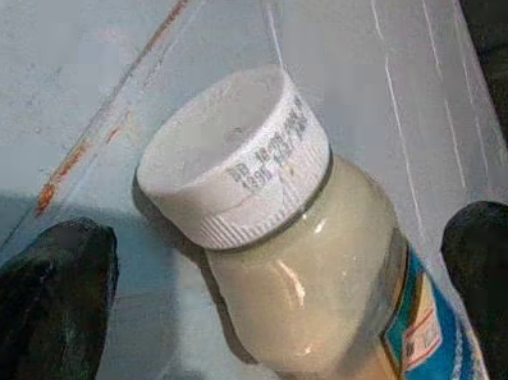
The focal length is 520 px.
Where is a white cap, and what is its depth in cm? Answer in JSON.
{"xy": [237, 161], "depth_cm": 9.8}
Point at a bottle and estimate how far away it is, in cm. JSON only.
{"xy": [334, 302], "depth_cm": 11.6}
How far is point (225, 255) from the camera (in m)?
0.114
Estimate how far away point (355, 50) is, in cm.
24.0
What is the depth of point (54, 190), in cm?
10.2
